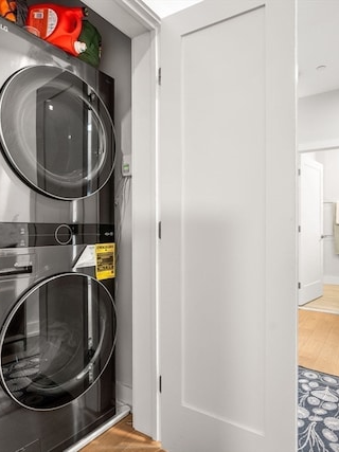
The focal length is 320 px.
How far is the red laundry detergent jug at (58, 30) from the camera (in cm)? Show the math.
Opposite edges: (26, 25), (82, 25)
True size ≈ 26.9 cm
Apparent size = 82 - 26 = 56 px
Depth = focal length · true size / apparent size = 320 · 26.9 / 56 = 153.7 cm
